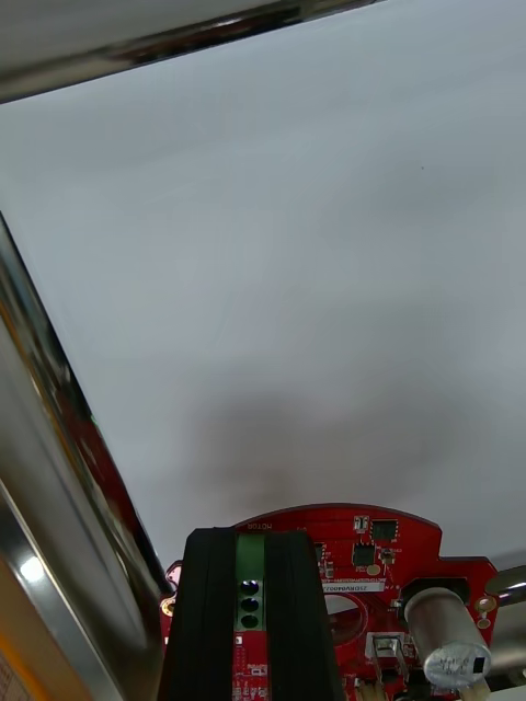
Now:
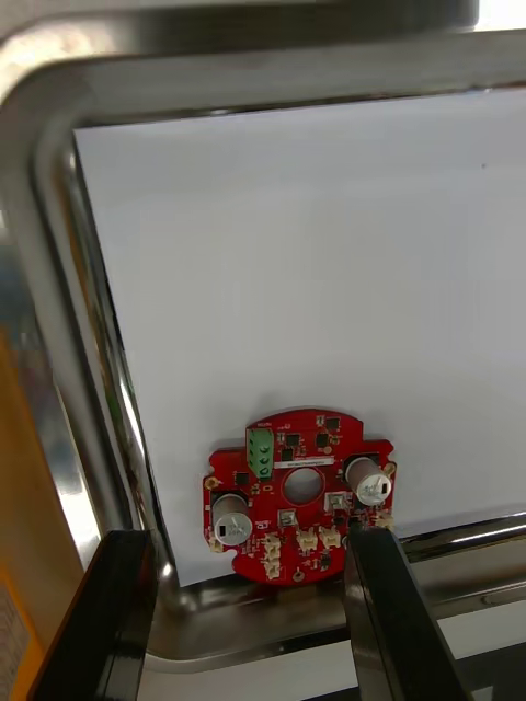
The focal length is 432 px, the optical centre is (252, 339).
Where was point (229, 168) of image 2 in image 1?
[174, 121]
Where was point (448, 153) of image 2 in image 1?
[485, 56]
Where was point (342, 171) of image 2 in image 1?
[331, 104]
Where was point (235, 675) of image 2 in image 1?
out of view
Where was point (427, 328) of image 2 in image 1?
[476, 307]
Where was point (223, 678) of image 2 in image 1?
out of view
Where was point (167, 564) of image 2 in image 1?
hidden
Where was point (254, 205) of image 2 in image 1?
[216, 167]
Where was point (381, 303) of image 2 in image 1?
[408, 281]
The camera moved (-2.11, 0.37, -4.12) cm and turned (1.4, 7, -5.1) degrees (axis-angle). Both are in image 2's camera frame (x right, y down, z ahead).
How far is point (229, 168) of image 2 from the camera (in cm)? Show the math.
Match in image 1: (174, 121)
Lens distortion: small
With the camera's turn undone = (174, 121) rotated by (-1.4, -7, 5.1) degrees = (139, 120)
Disparity in x = 139 - 229 = -90 px
Pixels from centre = 139 - 252 = -113 px
Depth = (focal length · move right - pixels from centre · move ahead) / disparity = (432 · (-2.11) - (-113) · (-4.12)) / (-90) = (-911.52 - 465.56) / (-90) = -1377.08 / (-90) = 15.3 cm
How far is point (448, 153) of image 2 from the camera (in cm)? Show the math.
Match in image 1: (485, 56)
Lens distortion: small
With the camera's turn undone = (485, 56) rotated by (-1.4, -7, 5.1) degrees = (440, 104)
Disparity in y = 104 - 153 = -49 px
Pixels from centre = 104 - 339 = -235 px
Depth = (focal length · move down - pixels from centre · move ahead) / disparity = (432 · 0.37 - (-235) · (-4.12)) / (-49) = (159.84 - 968.2) / (-49) = -808.36 / (-49) = 16.5 cm
